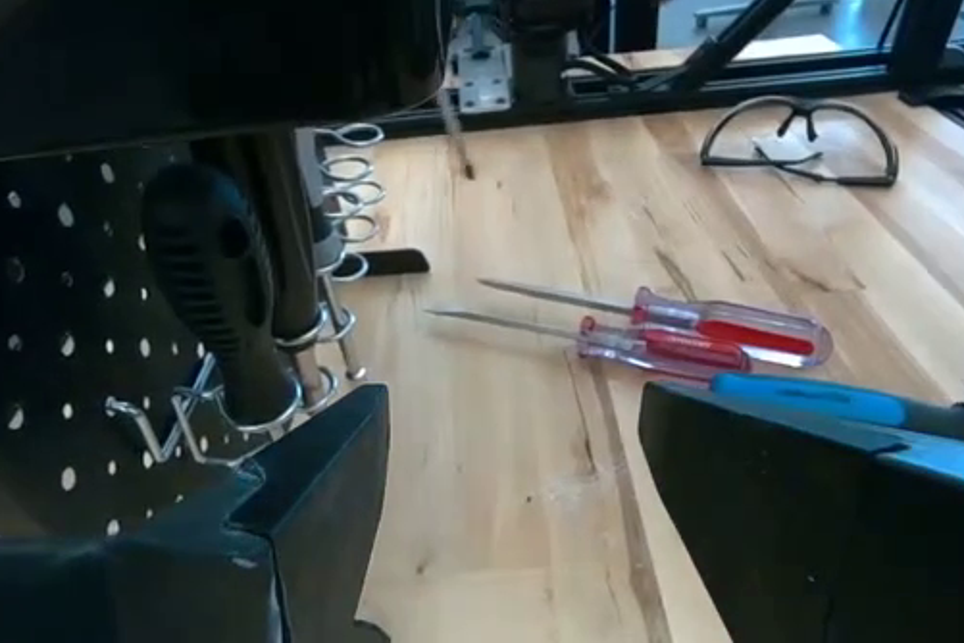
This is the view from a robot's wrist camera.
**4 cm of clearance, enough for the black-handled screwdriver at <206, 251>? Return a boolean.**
True

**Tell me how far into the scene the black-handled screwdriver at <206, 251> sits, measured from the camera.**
About 15.0 cm.

